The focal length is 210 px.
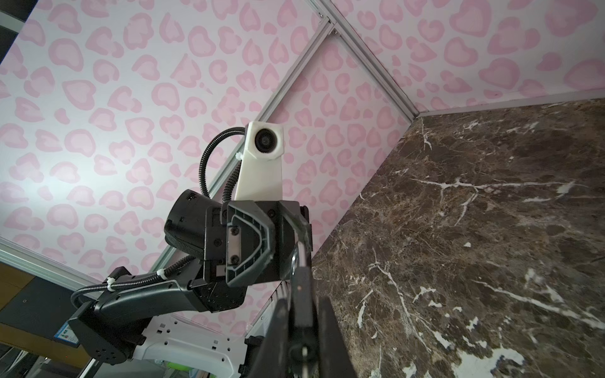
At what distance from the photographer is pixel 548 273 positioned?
270mm

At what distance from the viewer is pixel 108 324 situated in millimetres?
328

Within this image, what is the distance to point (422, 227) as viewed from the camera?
45.2 cm

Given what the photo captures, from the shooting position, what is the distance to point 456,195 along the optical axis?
1.414ft

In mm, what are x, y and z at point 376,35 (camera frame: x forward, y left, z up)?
(590, -210, 404)

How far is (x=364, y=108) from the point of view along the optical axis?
723 millimetres

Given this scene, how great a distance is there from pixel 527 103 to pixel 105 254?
1.114 metres

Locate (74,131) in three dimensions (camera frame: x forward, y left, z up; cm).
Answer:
(56.1, 60.3, 14.5)

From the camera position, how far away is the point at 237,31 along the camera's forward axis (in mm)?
596

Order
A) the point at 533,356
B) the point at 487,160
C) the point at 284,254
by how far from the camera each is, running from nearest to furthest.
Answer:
the point at 284,254, the point at 533,356, the point at 487,160

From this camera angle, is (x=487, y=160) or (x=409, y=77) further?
(x=409, y=77)

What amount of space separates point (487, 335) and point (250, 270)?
340 mm

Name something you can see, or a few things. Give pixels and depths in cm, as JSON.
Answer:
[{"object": "dark padlock", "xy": [303, 322], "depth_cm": 7.9}]

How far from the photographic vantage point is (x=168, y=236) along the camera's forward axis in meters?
0.260

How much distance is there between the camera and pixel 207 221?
7.56 inches

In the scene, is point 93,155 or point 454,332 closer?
point 454,332

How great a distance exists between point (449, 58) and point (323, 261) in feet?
1.958

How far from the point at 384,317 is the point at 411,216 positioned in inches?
8.45
